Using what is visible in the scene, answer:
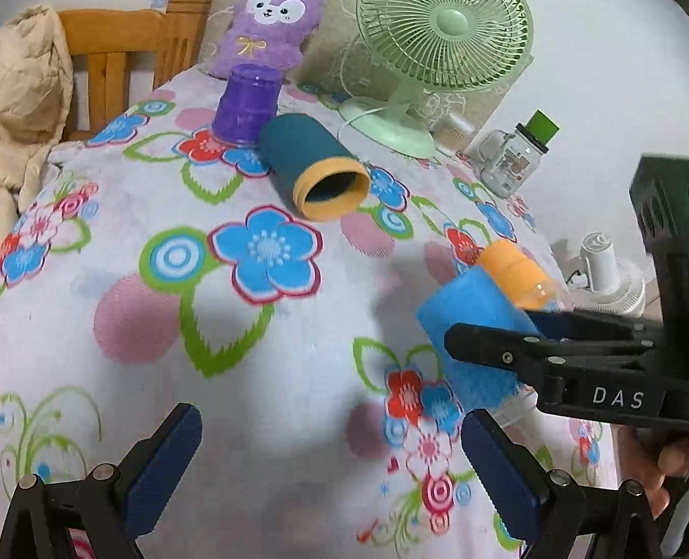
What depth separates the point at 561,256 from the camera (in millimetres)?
828

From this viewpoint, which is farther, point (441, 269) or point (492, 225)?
point (492, 225)

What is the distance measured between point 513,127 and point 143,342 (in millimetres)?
713

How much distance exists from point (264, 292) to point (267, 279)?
0.038ft

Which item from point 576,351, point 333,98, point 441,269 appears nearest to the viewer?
point 576,351

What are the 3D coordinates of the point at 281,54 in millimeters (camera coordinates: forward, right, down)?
(368, -86, -337)

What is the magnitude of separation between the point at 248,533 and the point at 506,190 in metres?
0.597

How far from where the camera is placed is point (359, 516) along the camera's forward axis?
134 mm

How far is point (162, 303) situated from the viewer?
16.3 cm

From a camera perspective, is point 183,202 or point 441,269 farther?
point 441,269

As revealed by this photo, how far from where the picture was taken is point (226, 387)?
0.496ft

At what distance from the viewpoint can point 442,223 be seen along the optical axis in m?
0.350

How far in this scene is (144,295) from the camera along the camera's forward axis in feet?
0.526

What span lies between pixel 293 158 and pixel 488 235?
11.23 inches

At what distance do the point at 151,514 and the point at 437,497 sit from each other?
168 millimetres

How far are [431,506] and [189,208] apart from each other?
26.9cm

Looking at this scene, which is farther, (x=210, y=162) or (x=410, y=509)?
(x=210, y=162)

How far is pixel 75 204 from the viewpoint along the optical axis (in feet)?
0.559

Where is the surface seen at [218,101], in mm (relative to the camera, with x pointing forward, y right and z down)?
(337, -159, -238)

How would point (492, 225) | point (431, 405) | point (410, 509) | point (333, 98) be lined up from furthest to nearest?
point (333, 98), point (492, 225), point (431, 405), point (410, 509)

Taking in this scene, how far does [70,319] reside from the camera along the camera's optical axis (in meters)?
0.129

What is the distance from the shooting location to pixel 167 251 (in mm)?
185

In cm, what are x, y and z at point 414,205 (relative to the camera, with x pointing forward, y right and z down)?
(34.5, 8.0, -8.6)
